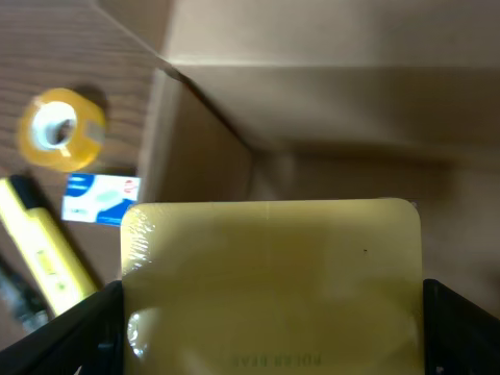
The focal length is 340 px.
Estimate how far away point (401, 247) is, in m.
0.087
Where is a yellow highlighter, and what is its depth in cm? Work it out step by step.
Position in the image: (61, 277)
Opposite edges: (20, 252), (58, 229)
Span in pixels = √((58 - 20)² + (252 - 229)²) = 44 px
True span ≈ 2.8 cm
Depth = focal length × true span / span in pixels = 340 × 2.8 / 44 = 21.6 cm
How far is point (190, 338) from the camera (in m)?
0.088
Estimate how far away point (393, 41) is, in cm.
9.7
